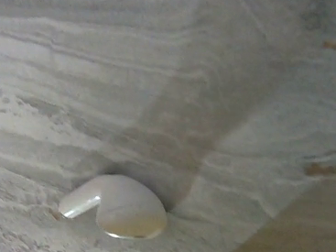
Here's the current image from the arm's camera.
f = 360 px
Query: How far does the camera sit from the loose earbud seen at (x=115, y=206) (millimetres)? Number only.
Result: 81
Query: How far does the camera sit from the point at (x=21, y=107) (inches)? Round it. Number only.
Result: 4
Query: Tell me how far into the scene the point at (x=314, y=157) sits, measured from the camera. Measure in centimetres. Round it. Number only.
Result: 7
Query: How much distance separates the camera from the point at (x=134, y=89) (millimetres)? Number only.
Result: 77
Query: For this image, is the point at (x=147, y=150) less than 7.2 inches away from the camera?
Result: yes
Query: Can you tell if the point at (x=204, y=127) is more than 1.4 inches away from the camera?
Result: yes
